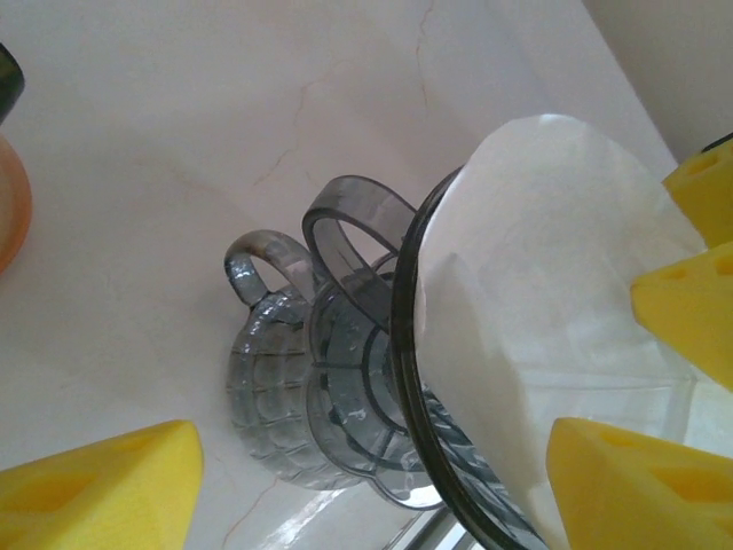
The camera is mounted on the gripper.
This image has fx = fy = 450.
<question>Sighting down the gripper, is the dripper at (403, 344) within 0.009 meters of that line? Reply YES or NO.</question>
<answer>NO</answer>
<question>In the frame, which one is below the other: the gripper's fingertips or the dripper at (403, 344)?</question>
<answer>the gripper's fingertips</answer>
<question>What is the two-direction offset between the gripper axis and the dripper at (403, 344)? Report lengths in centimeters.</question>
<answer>right by 0.6 centimeters, then up by 2.0 centimeters</answer>
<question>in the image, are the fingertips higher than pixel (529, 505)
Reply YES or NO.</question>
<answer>YES</answer>
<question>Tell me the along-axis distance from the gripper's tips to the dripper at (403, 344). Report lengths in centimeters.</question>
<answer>roughly 0.6 centimeters</answer>
